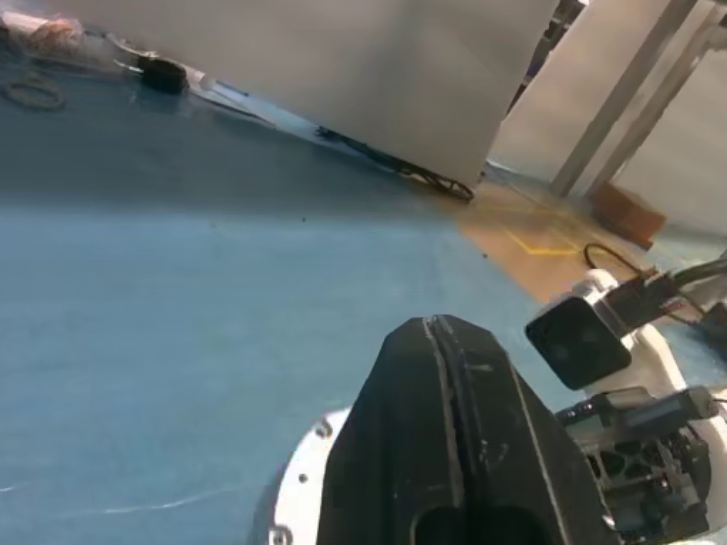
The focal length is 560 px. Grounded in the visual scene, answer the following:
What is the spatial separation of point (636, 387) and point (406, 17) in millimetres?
598

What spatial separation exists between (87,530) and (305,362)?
16.5cm

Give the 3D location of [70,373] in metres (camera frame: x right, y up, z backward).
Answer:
(-0.147, -0.051, -0.279)

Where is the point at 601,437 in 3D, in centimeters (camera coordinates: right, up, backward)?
(10.2, -7.1, -23.5)

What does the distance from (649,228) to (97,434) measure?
1.030 m

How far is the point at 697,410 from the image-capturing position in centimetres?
20.8

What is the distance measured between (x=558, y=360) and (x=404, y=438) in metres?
0.222

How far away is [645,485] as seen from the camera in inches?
8.90

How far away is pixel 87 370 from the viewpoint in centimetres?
28.5

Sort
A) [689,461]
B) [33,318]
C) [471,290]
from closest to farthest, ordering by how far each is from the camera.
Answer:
[689,461], [33,318], [471,290]

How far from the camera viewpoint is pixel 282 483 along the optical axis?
267 mm

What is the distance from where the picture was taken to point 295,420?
0.315 meters

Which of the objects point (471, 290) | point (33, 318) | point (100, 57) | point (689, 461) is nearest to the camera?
point (689, 461)

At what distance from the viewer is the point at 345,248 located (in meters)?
0.516

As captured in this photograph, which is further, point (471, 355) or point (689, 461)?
point (689, 461)

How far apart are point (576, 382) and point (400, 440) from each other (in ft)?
0.733

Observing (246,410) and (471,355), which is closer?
(471,355)

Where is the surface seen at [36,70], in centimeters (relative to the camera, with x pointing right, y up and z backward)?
(-33.5, 20.7, -57.1)

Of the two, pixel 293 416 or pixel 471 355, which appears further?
pixel 293 416

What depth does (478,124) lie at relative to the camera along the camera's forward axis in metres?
0.825

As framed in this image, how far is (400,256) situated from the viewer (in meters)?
0.551

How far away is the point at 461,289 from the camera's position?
0.545 metres

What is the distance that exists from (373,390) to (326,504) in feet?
0.055
